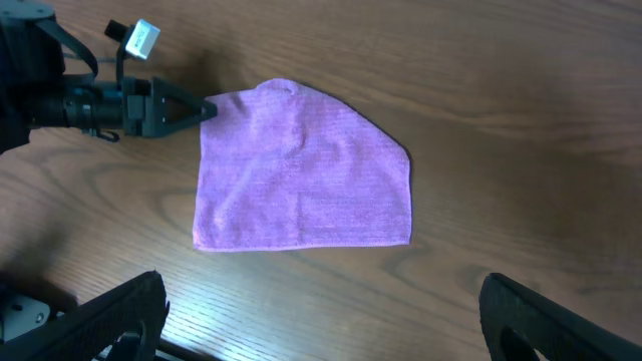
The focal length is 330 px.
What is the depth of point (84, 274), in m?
0.433
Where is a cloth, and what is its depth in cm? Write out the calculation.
Position in the image: (304, 174)
Opposite edges: (200, 166), (408, 161)
Apparent size = √((408 − 200)² + (166 − 161)²) = 208 px
Physical size ≈ 28.7 cm
Distance from the camera = focal length × physical size / apparent size = 330 × 28.7 / 208 = 45.5 cm
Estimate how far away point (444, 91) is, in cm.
46.5
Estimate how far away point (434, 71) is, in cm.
47.5
